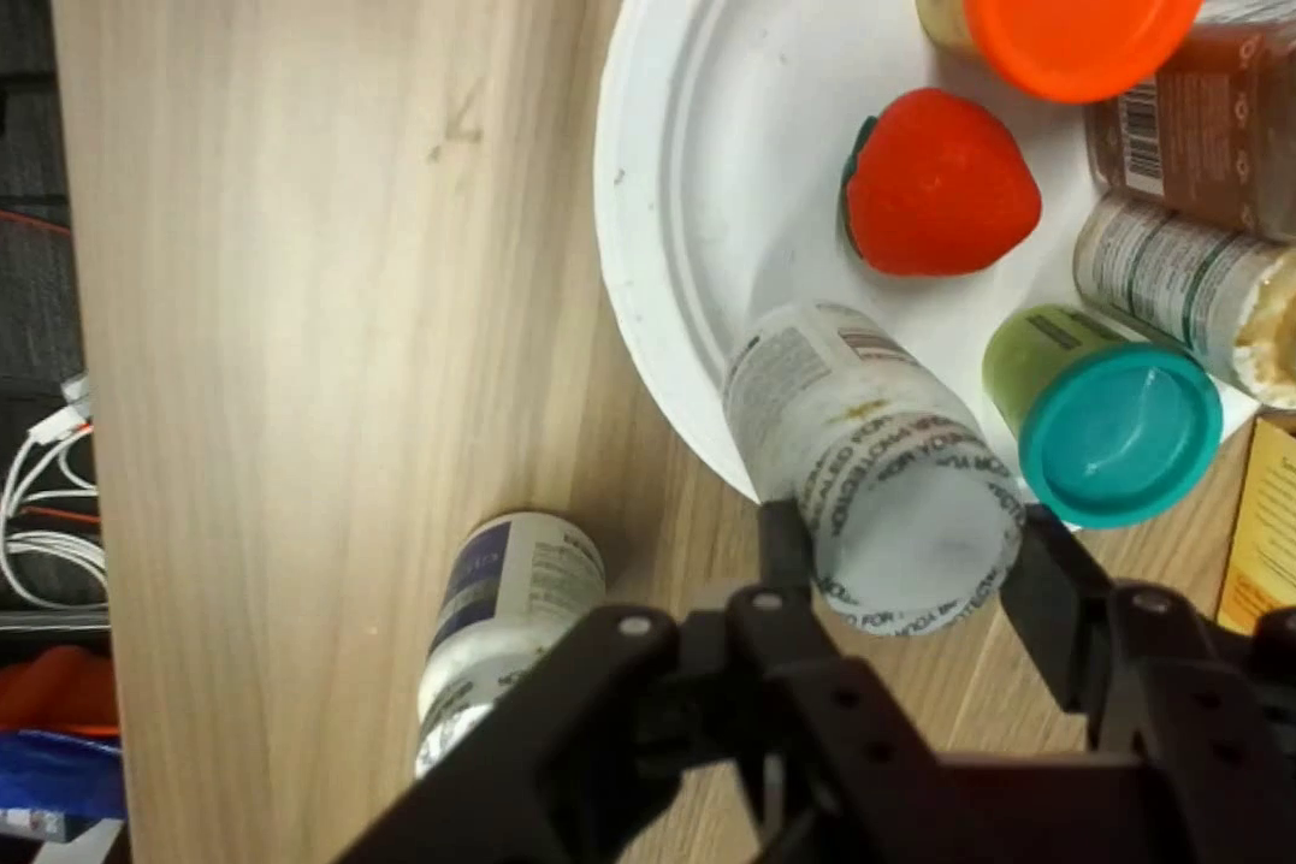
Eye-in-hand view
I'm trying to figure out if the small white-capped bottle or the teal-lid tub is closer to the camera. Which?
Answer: the small white-capped bottle
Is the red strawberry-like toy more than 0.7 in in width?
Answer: yes
